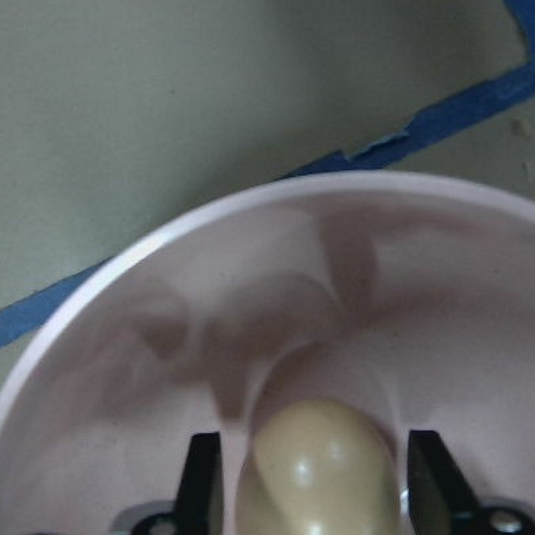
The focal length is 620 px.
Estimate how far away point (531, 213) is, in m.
0.108
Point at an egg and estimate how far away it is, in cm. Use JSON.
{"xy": [317, 500], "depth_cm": 14.5}
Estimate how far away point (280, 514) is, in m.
0.147
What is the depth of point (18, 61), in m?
0.169
